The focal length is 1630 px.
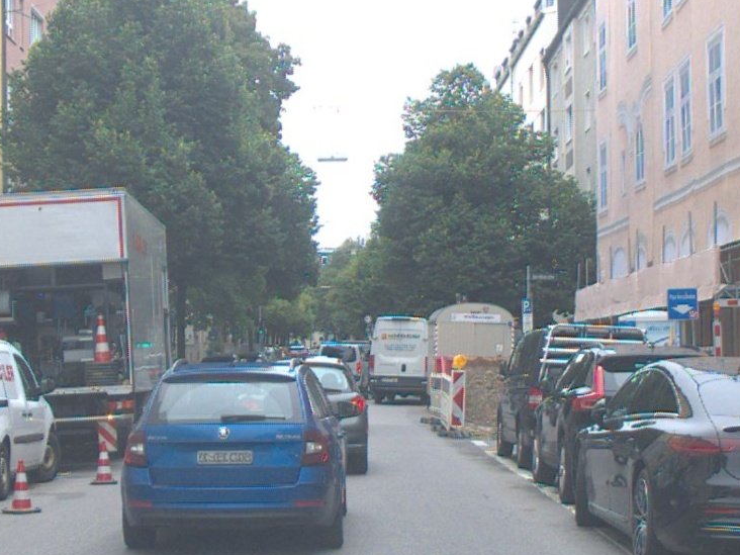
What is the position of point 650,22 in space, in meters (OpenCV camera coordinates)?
(7.19, -6.24, 42.50)

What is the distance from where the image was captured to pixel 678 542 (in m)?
11.4

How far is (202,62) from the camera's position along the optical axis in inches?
1686

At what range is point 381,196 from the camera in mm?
60089

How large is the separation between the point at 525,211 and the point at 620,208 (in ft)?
38.8

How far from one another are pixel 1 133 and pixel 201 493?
33017mm

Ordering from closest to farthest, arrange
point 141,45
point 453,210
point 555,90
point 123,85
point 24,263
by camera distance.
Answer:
point 24,263 → point 141,45 → point 123,85 → point 453,210 → point 555,90

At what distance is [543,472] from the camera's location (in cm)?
1993

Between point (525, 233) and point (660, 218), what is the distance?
667 inches

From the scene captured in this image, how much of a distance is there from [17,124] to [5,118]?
0.35 metres

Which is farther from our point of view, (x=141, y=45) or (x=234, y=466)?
(x=141, y=45)

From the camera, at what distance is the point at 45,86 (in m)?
42.8

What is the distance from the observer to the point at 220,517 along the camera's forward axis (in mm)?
11872

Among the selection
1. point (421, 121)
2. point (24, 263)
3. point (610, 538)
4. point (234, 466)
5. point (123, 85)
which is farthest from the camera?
point (421, 121)

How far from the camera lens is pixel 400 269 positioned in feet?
192

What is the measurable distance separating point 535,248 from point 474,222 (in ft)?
9.89

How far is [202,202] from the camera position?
41.2 meters

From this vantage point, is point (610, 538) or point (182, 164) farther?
point (182, 164)

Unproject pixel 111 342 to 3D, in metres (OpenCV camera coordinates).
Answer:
(-3.82, 0.91, 23.99)

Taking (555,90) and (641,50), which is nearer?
(641,50)

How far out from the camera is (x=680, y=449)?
36.9 feet

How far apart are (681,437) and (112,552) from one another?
4.54m

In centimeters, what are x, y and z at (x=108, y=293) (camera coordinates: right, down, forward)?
(-426, 25, 2653)
